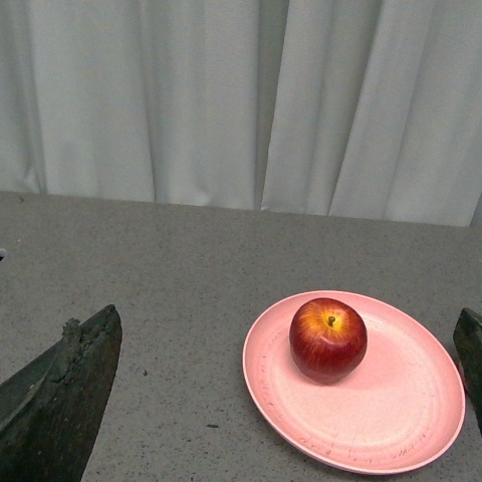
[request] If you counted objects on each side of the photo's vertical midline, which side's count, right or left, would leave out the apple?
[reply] left
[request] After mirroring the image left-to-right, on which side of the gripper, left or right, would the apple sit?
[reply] left
